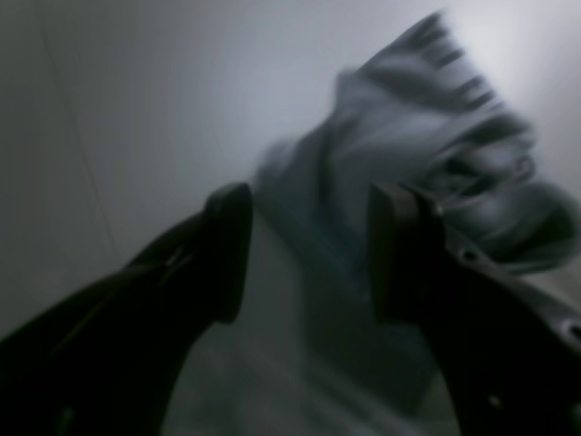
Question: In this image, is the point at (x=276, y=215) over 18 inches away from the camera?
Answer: No

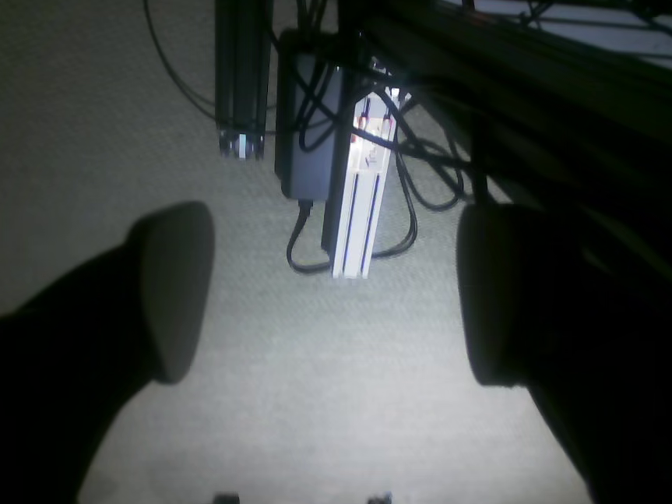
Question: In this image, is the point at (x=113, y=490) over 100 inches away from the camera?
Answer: No

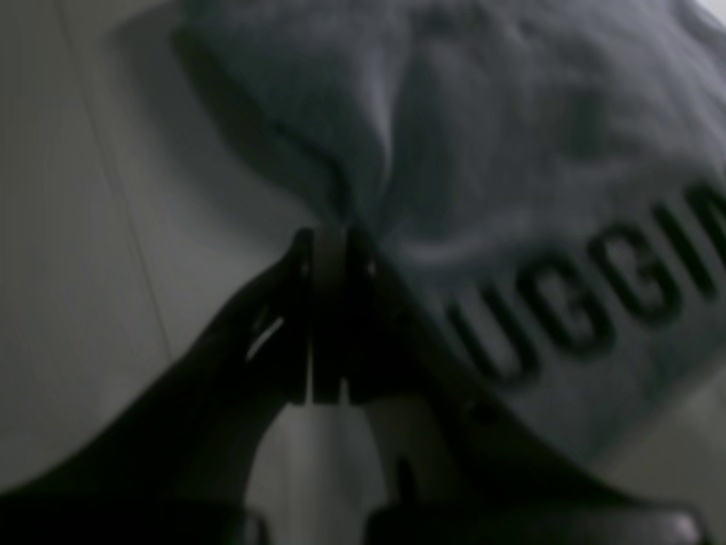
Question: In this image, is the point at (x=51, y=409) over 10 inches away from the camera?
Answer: No

